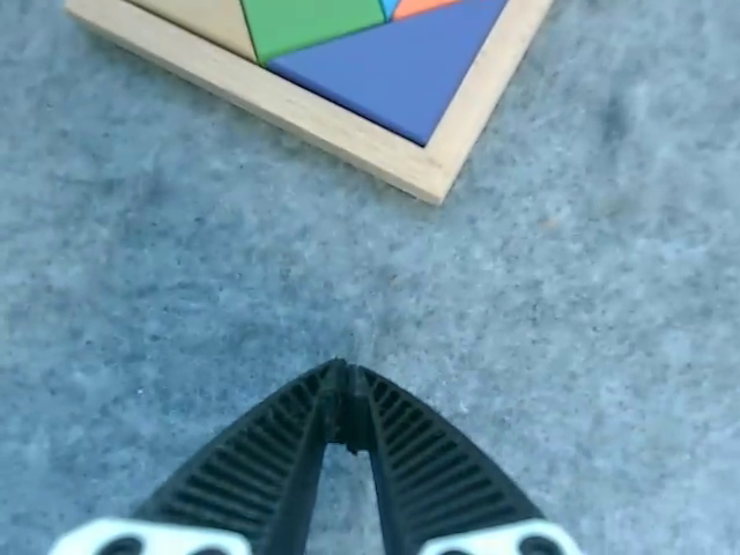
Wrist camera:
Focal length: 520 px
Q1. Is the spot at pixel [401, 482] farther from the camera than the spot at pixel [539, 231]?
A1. No.

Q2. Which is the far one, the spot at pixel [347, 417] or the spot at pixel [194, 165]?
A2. spot at pixel [194, 165]

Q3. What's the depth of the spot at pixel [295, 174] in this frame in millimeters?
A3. 144

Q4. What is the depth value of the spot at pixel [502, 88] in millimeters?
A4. 135

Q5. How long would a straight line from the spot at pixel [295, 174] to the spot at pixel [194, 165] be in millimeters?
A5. 29

